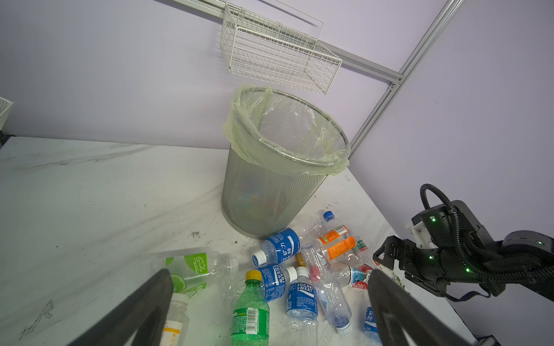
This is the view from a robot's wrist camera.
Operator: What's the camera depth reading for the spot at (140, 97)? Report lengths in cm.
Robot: Approximately 53.8 centimeters.
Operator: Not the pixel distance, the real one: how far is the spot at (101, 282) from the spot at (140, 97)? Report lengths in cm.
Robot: Approximately 42.4 centimeters.
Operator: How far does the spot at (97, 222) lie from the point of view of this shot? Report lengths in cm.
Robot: Approximately 41.5 centimeters.
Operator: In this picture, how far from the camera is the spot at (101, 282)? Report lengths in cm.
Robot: Approximately 35.1 centimeters.
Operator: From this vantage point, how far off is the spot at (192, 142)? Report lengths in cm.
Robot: Approximately 68.1 centimeters.
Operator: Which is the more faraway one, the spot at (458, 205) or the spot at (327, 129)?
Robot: The spot at (327, 129).
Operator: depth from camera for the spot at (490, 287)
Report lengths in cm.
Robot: Approximately 29.7 centimeters.
